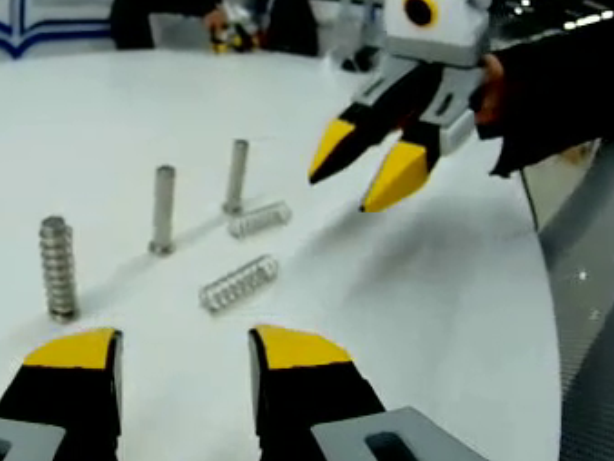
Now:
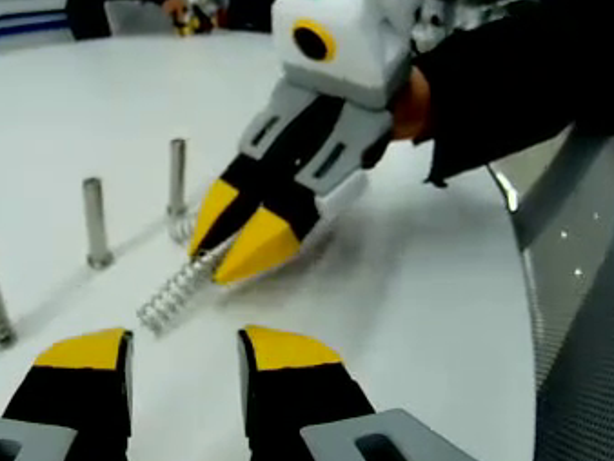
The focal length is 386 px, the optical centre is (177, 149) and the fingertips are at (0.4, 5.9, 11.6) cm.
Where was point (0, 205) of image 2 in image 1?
[59, 192]
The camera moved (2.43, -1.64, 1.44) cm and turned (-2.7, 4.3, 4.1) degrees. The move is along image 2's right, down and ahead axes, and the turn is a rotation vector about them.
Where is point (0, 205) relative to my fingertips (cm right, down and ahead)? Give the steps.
Same point in image 1: (59, 192)
Lens distortion: too large to triangulate
Estimated depth ≈ 28.8 cm
Right of the camera ≈ -14.3 cm
Down from the camera ≈ 4.6 cm
Offset = (right, down, depth) - fingertips = (-14.3, 4.6, 28.8) - (0.4, 5.9, 11.6) = (-14.7, -1.3, 17.2) cm
If I closed now, would that point be between the fingertips? no
